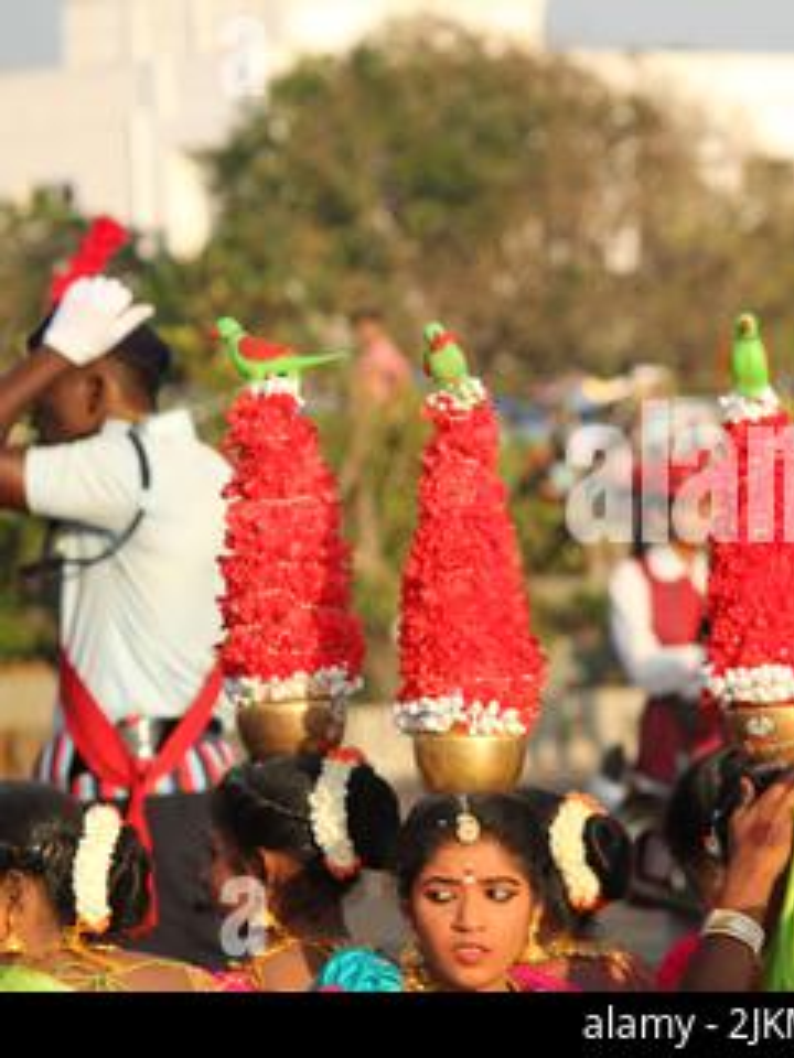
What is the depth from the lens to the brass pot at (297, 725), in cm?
859.9
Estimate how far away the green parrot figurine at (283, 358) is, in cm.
883.8
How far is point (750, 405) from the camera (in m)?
7.601
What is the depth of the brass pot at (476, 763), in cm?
774.4
